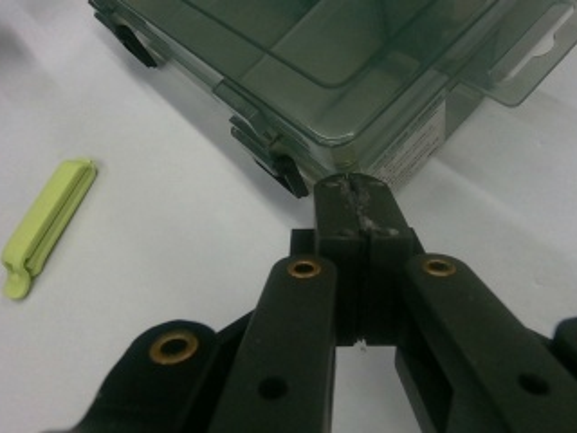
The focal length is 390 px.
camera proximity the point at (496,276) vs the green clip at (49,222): the point at (496,276)
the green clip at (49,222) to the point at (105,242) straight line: 27 mm
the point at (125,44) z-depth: 192 mm
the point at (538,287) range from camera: 110 mm
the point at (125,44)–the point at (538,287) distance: 200 mm
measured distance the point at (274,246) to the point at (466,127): 82 mm
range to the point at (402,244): 78 mm
